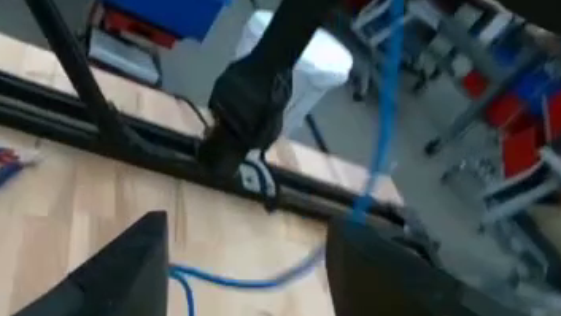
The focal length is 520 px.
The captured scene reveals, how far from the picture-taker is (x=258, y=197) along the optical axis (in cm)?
67.4

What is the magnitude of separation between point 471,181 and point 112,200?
10.280 feet

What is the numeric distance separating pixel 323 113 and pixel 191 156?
252.5 centimetres

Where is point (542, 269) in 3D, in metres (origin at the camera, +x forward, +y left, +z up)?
(2.025, -0.934, -0.402)

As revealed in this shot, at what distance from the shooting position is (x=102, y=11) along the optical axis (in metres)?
2.003

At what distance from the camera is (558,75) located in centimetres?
325.2

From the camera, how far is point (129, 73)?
198.4 cm

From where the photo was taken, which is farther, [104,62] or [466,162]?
[466,162]

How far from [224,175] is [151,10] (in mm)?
1443

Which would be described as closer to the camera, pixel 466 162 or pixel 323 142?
pixel 323 142

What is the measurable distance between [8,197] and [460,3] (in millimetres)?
4005

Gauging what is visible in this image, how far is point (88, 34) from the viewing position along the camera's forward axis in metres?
2.036

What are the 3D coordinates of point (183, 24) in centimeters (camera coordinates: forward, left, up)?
(195.5, 38.0, 51.8)

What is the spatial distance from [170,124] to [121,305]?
0.648 m

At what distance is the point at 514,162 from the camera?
3.074 meters

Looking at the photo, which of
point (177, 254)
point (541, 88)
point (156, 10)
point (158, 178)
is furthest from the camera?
point (541, 88)

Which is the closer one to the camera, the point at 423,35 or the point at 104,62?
the point at 104,62

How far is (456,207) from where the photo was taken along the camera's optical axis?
3158 mm

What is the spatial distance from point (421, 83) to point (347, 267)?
4475 mm

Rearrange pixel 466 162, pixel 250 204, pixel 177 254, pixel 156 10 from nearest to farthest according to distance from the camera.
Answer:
pixel 177 254
pixel 250 204
pixel 156 10
pixel 466 162

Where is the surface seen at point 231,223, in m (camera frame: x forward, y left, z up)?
(0.619, 0.061, -0.078)

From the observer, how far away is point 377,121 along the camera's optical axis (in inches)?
138.19

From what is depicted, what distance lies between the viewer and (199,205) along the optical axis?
23.93 inches
